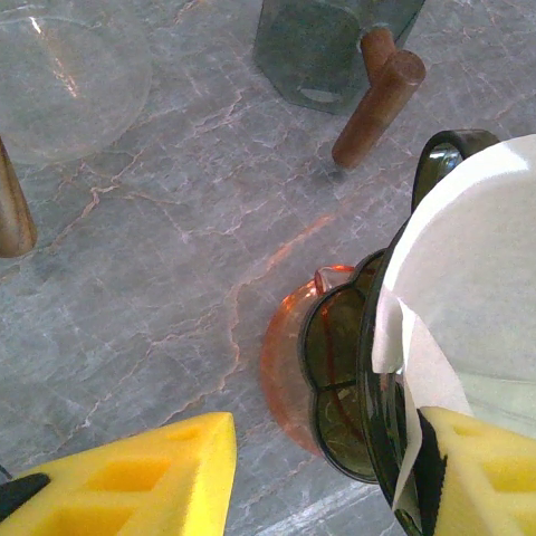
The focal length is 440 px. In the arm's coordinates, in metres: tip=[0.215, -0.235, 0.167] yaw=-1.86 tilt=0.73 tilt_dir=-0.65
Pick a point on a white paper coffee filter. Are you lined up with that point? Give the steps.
White paper coffee filter: pixel (515, 268)
Going straight down, the gripper lands at: (239, 394)
Gap right in the picture ≈ 0.058 m
Gap up in the picture ≈ 0.040 m
Picture right, in the arm's axes = (cos(yaw), sin(yaw)) = (cos(-1.86), sin(-1.86)) = (-0.285, -0.958)
Picture up, in the arm's axes = (-sin(yaw), cos(yaw)) = (0.958, -0.285)
Move = gap right * picture right + gap up * picture up = 0.058 * (-0.285, -0.958) + 0.040 * (0.958, -0.285) = (0.022, -0.067) m
Goal = tip + move = (0.215, -0.235) + (0.022, -0.067) = (0.237, -0.302) m
Distance to move = sqrt(0.022^2 + (-0.067)^2) = 0.071 m
Lined up (within 0.02 m)? 0.071 >= 0.02, so no
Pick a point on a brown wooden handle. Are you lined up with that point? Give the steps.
Brown wooden handle: pixel (395, 72)
Going straight down, the gripper lands at: (239, 394)
Gap right in the picture ≈ 0.054 m
Gap up in the picture ≈ 0.143 m
Picture right, in the arm's axes = (cos(yaw), sin(yaw)) = (cos(-1.86), sin(-1.86)) = (-0.285, -0.958)
Picture up, in the arm's axes = (-sin(yaw), cos(yaw)) = (0.958, -0.285)
Move = gap right * picture right + gap up * picture up = 0.054 * (-0.285, -0.958) + 0.143 * (0.958, -0.285) = (0.122, -0.092) m
Goal = tip + move = (0.215, -0.235) + (0.122, -0.092) = (0.337, -0.327) m
Distance to move = sqrt(0.122^2 + (-0.092)^2) = 0.153 m
Lined up (within 0.02 m)? 0.153 >= 0.02, so no
